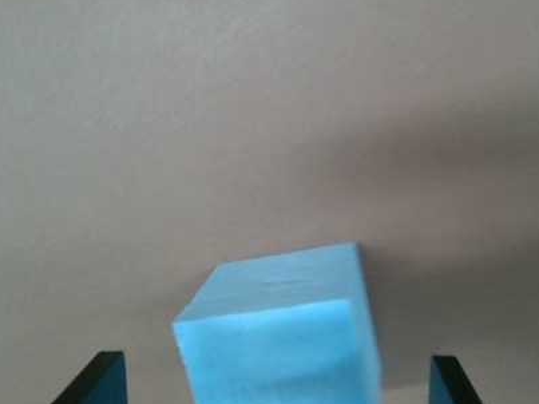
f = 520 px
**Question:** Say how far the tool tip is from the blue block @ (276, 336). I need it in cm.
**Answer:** Approx. 1.9 cm.

